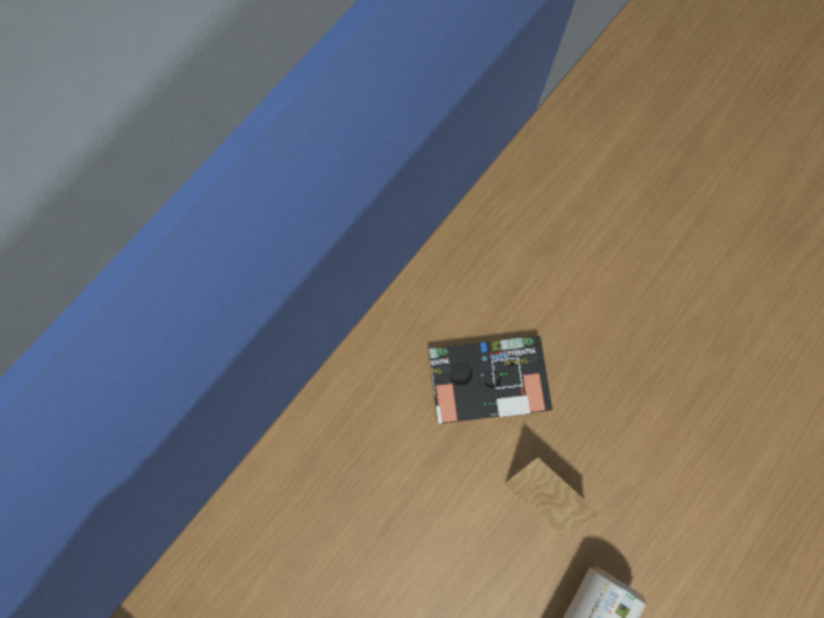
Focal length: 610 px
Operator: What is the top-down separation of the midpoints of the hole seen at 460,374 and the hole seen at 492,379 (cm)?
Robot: about 3.1 cm
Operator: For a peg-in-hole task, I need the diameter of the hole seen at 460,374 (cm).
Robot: about 2.3 cm
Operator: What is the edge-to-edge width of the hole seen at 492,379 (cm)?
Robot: about 1.8 cm
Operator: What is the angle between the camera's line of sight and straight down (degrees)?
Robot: about 12 deg
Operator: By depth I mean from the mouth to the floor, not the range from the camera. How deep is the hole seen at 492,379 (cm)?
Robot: about 0.7 cm
